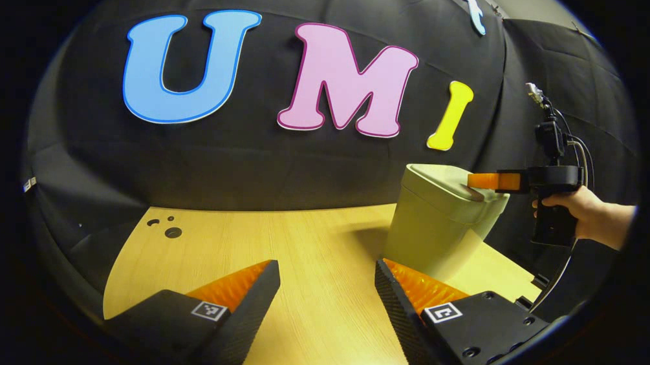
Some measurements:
How far away from the viewer does the bin located at (x=439, y=221) sit, in centimeters? Round it.
About 34 cm.
I'd like the distance from the camera to the wooden desktop located at (x=313, y=256). [centimeters] Round it.
Its depth is about 49 cm.
Need depth of the point at (x=407, y=282) from the camera. [centimeters] Round it.
That's 11 cm.
What's the camera depth reading for the point at (x=409, y=46), in centimeters? Round it.
Roughly 43 cm from the viewpoint.
Check which of the point at (x=270, y=123) and the point at (x=224, y=73) is farther from the camera.
The more distant is the point at (x=270, y=123).
